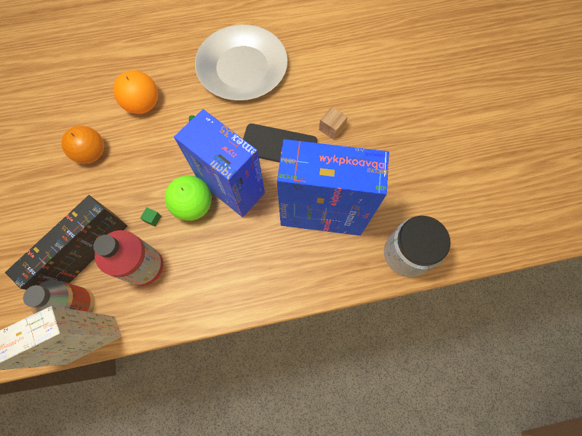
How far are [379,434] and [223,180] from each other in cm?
114.8

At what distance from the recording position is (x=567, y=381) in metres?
1.347

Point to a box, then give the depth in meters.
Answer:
[222,161], 0.550 meters

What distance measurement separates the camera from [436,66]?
0.806 meters

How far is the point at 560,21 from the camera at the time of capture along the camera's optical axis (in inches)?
33.23

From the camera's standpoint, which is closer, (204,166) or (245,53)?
(204,166)

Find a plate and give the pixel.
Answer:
(241,62)

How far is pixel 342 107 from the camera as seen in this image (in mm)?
774

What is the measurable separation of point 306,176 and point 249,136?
279mm

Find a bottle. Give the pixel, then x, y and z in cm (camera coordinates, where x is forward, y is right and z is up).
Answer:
(127, 258), at (55.7, -23.7, -5.9)

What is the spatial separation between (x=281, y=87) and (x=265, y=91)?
4.5cm

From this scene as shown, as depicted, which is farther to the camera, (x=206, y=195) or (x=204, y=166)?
(x=206, y=195)

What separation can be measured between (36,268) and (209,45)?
538mm

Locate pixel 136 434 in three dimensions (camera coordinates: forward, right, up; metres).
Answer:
(1.296, -0.523, -0.734)

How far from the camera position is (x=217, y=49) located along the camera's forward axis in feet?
2.654

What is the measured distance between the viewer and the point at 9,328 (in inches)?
18.33

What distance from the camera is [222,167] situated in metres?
0.547

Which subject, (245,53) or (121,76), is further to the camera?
(245,53)

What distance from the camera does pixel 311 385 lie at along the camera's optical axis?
1344 millimetres

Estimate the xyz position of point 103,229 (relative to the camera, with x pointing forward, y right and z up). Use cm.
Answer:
(64.1, -31.3, -1.9)
